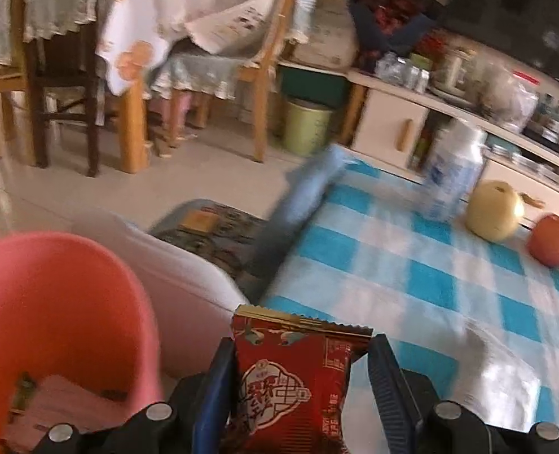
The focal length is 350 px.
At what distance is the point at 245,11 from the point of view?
102.4cm

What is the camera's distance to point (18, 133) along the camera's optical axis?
5.049 ft

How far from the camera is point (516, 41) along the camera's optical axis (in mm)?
1122

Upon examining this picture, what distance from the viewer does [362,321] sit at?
26.7 centimetres

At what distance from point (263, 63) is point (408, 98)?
577 millimetres

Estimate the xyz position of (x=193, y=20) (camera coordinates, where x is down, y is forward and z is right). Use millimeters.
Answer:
(-694, 982, -294)

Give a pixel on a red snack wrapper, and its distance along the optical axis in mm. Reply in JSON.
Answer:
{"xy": [295, 397], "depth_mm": 96}

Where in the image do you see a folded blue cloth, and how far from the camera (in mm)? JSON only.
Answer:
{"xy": [304, 193], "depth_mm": 397}

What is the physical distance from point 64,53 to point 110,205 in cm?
62.2

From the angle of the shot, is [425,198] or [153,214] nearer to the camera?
[425,198]

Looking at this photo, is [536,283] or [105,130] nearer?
[536,283]

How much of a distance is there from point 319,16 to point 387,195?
4.092 feet

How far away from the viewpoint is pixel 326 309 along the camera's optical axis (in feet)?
0.895

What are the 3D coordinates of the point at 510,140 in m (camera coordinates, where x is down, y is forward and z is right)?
(-0.380, 1.165, 0.937)

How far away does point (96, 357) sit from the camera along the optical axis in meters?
0.274

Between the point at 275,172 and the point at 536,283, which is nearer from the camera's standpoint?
the point at 536,283

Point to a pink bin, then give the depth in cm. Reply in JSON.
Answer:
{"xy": [21, 340], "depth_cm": 23.5}

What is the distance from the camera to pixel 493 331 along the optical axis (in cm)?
27.2

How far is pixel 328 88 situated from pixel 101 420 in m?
1.435

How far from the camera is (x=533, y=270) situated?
14.47 inches
